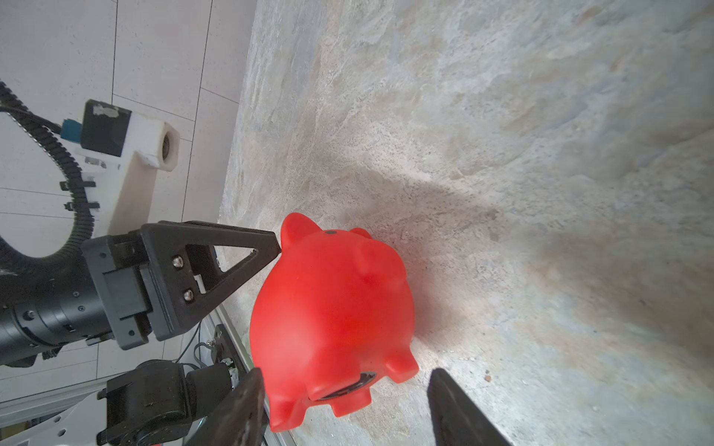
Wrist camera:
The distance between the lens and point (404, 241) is 0.204 metres.
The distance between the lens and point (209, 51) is 0.486 metres.
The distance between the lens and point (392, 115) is 0.216 metres.
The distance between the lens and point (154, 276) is 0.152 metres.
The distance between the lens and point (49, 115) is 0.402 metres.
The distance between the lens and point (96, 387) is 0.581 metres.
